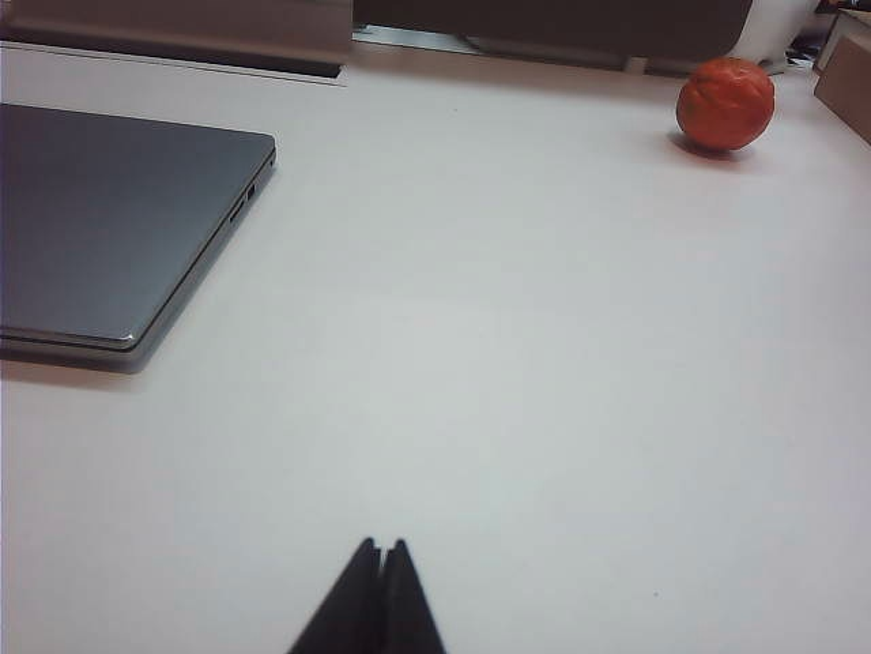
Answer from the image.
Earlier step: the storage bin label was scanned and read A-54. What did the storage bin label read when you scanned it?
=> It read A-54.
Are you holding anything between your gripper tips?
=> No, there is nothing between my gripper tips.
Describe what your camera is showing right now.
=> A mostly bare white tabletop is in view, with a closed grey laptop on the left, a wrinkled orange-red round object at the back right, and the dark tips of my gripper at the bottom.
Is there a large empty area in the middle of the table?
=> Yes, the middle of the table is clear.
How far does the TCP still need to travel forward to reach the level of the point near (x=116, y=225)?
=> Something like 10 in.
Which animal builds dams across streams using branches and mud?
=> Beavers build dams across streams using branches and mud.
